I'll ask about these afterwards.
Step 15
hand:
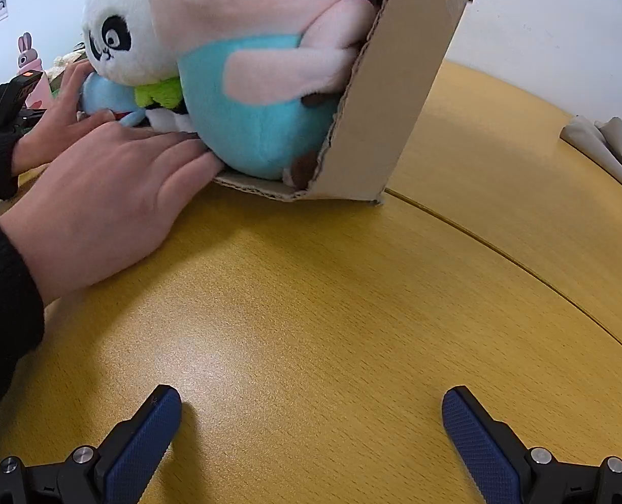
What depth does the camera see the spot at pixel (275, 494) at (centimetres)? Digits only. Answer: 9.2
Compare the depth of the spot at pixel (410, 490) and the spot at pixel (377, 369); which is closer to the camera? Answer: spot at pixel (410, 490)
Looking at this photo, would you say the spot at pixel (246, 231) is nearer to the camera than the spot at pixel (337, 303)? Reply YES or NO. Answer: NO
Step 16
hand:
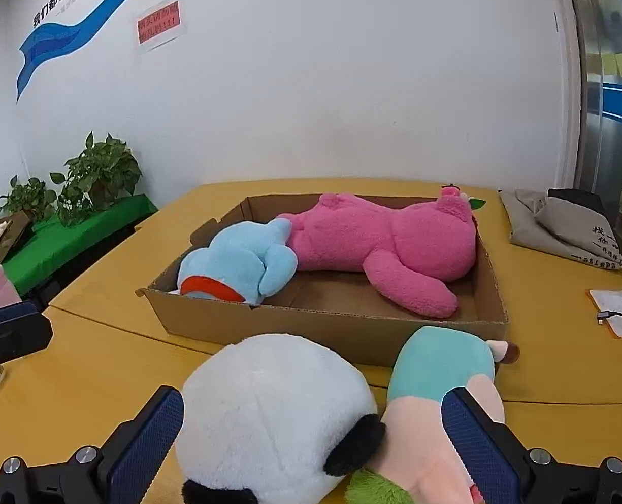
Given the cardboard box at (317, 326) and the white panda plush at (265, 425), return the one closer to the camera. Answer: white panda plush
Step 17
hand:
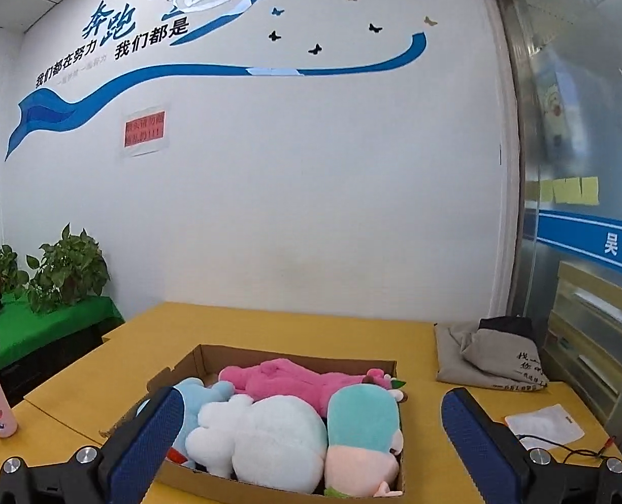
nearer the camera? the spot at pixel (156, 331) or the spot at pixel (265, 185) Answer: spot at pixel (156, 331)
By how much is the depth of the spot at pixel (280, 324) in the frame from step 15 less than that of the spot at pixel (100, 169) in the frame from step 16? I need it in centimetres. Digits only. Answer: 95.7
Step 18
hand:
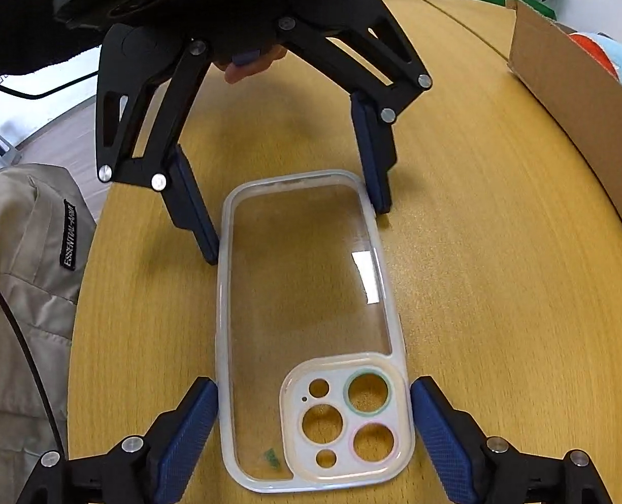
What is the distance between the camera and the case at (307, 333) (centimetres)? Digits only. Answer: 13.9
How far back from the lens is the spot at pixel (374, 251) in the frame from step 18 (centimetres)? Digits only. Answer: 15.6
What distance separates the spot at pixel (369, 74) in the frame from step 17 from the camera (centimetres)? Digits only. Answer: 95.6
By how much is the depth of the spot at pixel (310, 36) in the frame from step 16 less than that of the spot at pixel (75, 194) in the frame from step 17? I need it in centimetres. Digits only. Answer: 44.5
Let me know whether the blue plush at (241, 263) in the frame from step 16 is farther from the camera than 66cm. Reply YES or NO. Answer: NO
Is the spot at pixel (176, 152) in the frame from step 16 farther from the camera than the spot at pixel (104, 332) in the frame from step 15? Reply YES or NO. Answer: YES
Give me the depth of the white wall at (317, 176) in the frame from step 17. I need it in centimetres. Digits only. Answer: 105.1
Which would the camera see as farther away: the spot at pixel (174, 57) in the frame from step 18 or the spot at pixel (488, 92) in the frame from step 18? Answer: spot at pixel (488, 92) in the frame from step 18
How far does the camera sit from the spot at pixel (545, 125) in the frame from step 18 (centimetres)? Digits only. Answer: 20.9
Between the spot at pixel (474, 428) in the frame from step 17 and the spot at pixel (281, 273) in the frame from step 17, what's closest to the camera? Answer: spot at pixel (474, 428) in the frame from step 17
